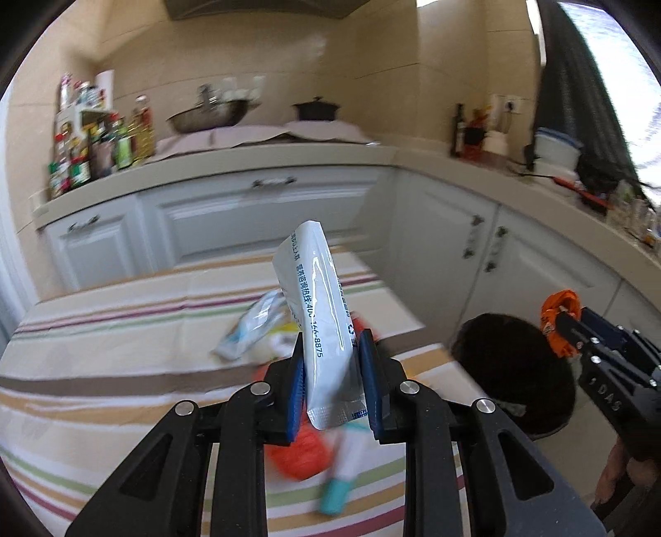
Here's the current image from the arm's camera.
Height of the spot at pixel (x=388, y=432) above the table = 5.6 inches
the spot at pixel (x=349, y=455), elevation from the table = 0.0 inches
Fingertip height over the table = 4.4 inches
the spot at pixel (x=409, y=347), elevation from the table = 0.0 inches
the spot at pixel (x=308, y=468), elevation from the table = 1.1 inches
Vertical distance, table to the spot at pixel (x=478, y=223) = 2.0 inches
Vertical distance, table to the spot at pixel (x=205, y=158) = 6.6 inches
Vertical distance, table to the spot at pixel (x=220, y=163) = 5.8 inches
